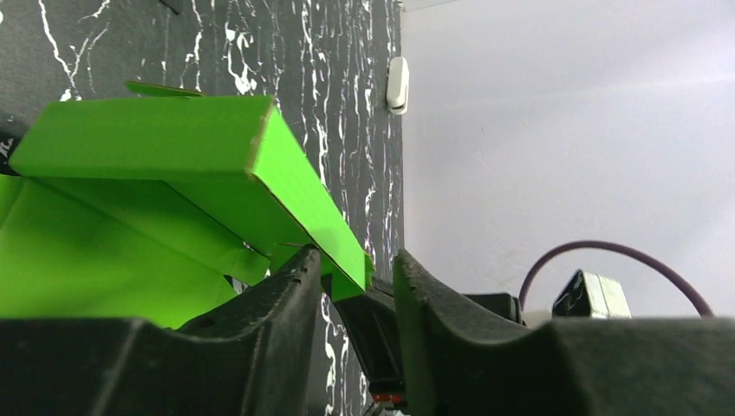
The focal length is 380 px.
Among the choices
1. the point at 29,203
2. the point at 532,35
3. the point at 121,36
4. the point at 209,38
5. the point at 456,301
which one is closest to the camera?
the point at 456,301

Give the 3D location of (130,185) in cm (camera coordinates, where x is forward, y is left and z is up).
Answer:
(15.3, 9.4, 1.1)

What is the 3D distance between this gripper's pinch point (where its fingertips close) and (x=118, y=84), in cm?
12.4

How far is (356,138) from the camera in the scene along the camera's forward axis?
1.556 feet

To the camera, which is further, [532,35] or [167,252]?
[532,35]

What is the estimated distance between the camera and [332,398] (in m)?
0.367

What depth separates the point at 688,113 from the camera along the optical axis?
0.638 m

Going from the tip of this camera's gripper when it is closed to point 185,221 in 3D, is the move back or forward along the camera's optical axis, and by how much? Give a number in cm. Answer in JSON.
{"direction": "forward", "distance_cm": 3.6}

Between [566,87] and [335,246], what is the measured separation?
719 mm

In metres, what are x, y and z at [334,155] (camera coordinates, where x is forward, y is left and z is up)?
(0.400, 0.027, 0.060)

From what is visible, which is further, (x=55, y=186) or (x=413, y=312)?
(x=55, y=186)

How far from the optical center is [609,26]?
0.688 meters

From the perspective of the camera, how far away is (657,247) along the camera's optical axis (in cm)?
63.4

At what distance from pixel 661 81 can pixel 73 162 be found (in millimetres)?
852

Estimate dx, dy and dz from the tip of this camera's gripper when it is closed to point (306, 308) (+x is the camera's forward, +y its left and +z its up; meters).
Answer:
(-0.032, 0.015, -0.013)

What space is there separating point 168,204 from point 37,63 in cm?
7.0

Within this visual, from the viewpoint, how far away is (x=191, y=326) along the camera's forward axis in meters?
0.075

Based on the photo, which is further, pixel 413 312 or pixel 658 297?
pixel 658 297

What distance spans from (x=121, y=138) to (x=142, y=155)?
0.43 inches

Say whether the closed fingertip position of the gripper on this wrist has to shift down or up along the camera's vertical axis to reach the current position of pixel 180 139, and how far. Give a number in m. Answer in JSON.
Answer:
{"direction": "up", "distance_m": 0.037}

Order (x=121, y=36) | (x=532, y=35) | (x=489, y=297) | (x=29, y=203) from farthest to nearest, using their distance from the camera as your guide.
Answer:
(x=532, y=35)
(x=489, y=297)
(x=121, y=36)
(x=29, y=203)

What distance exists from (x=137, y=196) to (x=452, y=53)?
755 millimetres

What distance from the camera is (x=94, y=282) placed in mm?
141

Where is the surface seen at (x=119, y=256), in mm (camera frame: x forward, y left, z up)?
(150, 98, -18)

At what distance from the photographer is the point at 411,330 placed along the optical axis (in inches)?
3.99

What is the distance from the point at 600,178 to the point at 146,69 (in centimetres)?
72.8

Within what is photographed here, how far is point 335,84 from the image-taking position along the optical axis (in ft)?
1.339
